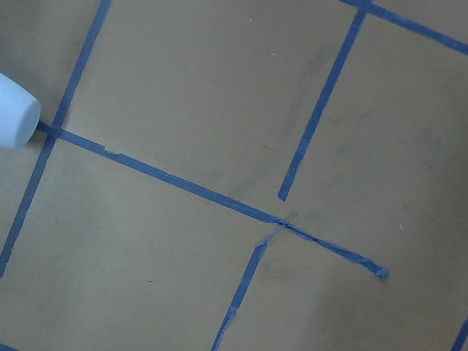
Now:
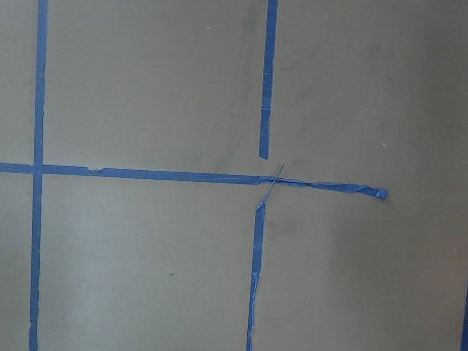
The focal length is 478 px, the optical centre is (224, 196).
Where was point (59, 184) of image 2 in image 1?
[70, 154]
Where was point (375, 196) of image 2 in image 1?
[376, 273]
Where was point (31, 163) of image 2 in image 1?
[49, 123]
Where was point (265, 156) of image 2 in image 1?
[283, 198]
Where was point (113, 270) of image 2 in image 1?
[94, 257]
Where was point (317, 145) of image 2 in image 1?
[337, 205]
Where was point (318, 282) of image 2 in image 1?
[291, 337]
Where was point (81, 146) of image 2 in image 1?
[106, 124]
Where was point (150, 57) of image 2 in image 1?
[205, 61]
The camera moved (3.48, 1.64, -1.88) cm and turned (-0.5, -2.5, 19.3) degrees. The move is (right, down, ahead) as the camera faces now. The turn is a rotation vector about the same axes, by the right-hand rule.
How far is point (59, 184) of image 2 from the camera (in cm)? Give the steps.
Match in image 1: (70, 154)
Lens distortion: small
Corrected for the turn = (70, 154) rotated by (0.5, 2.5, -19.3) degrees = (86, 200)
Parallax in x = 86 − 59 = 27 px
Pixels from centre = 86 − 224 = -138 px
Depth = (focal length × move right − pixels from centre × move ahead) ÷ parallax = (478 × 3.48 − (-138) × (-1.88)) ÷ 27 = (1663.44 − 259.44) ÷ 27 = 1404 ÷ 27 = 52.0 cm
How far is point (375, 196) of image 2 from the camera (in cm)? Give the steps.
Match in image 1: (376, 273)
Lens distortion: small
Corrected for the turn = (376, 273) rotated by (0.5, 2.5, -19.3) degrees = (415, 211)
Parallax in x = 415 − 375 = 40 px
Pixels from centre = 415 − 224 = 191 px
Depth = (focal length × move right − pixels from centre × move ahead) ÷ parallax = (478 × 3.48 − 191 × (-1.88)) ÷ 40 = (1663.44 − (-359.08)) ÷ 40 = 2022.52 ÷ 40 = 50.6 cm
